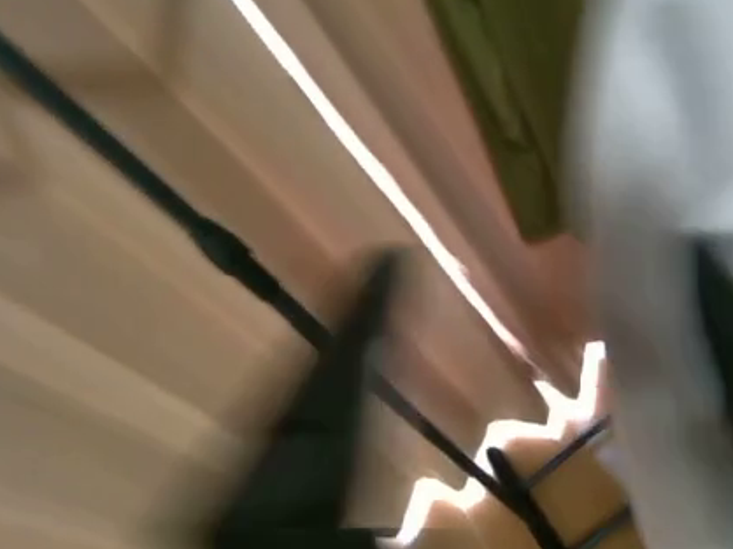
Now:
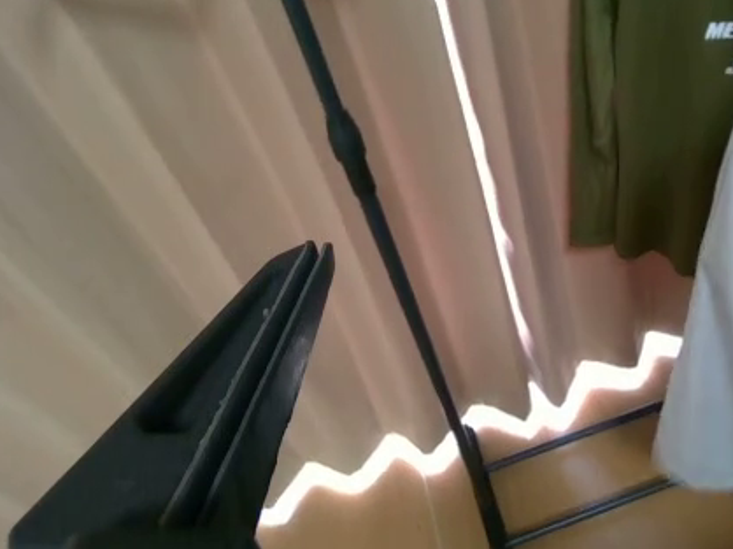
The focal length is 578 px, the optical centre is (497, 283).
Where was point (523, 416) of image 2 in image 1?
[543, 419]
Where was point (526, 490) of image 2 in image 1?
[573, 493]
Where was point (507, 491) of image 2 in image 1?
[554, 501]
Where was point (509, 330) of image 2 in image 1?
[493, 343]
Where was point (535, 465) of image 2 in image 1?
[573, 464]
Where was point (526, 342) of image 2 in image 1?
[517, 347]
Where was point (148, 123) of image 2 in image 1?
[20, 294]
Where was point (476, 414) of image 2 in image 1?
[496, 432]
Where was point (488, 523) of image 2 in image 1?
[542, 542]
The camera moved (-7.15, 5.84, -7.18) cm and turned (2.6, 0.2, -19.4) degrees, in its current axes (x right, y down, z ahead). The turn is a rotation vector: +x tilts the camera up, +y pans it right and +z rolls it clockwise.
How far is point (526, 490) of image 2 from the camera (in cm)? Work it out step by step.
Same point in image 1: (573, 493)
Lens distortion: small
With the camera's turn undone = (573, 493) rotated by (-2.6, -0.2, 19.4) degrees = (493, 536)
Parallax in y = 536 − 490 = 46 px
Pixels from centre = 536 − 283 = 253 px
Depth = (focal length × move down − pixels from centre × move ahead) / parallax = (578 × 5.84 − 253 × (-7.18)) / 46 = (3375.52 − (-1816.54)) / 46 = 5192.06 / 46 = 112.9 cm
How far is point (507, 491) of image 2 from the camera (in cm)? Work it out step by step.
Same point in image 1: (554, 501)
Lens distortion: small
With the camera's turn undone = (554, 501) rotated by (-2.6, -0.2, 19.4) degrees = (472, 537)
Parallax in y = 537 − 491 = 46 px
Pixels from centre = 537 − 283 = 254 px
Depth = (focal length × move down − pixels from centre × move ahead) / parallax = (578 × 5.84 − 254 × (-7.18)) / 46 = (3375.52 − (-1823.72)) / 46 = 5199.24 / 46 = 113.0 cm
